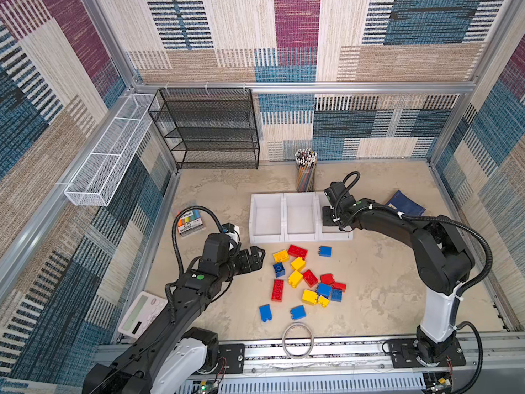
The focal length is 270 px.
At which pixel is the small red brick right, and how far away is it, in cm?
(338, 285), 87.5 cm
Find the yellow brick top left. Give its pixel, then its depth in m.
(282, 257), 0.932 m
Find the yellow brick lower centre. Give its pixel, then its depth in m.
(296, 277), 0.871 m
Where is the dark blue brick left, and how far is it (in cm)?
(279, 268), 87.5 cm
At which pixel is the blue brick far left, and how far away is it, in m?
(265, 312), 0.818 m
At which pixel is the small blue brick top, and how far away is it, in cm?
(323, 251), 94.5 cm
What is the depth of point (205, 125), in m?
1.116
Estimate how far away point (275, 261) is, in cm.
90.9
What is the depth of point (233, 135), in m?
1.157
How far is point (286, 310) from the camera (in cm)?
82.9
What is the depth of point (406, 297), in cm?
85.5
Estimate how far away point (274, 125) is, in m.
1.120
